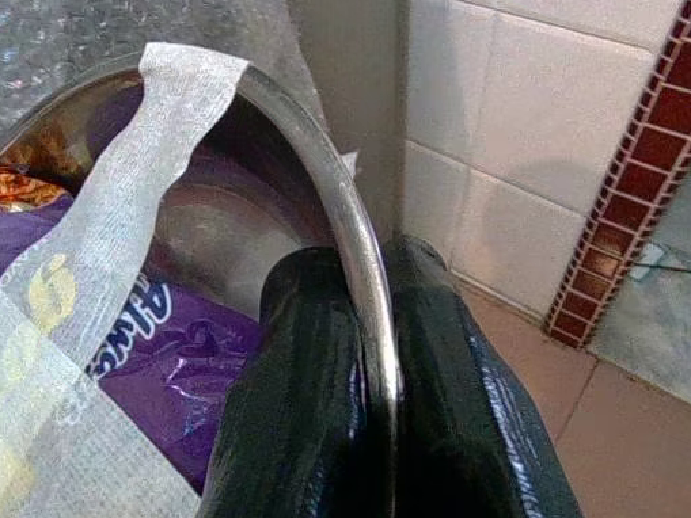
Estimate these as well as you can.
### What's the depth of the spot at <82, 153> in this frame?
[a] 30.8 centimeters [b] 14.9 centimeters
[b] 14.9 centimeters

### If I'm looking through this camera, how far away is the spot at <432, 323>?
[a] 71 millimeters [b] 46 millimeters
[a] 71 millimeters

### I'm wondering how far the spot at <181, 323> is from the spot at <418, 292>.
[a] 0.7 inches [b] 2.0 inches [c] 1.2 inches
[b] 2.0 inches

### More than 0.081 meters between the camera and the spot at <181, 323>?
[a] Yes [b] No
[a] Yes

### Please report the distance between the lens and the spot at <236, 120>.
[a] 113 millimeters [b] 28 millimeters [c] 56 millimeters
[a] 113 millimeters

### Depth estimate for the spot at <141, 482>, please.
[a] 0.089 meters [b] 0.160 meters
[a] 0.089 meters

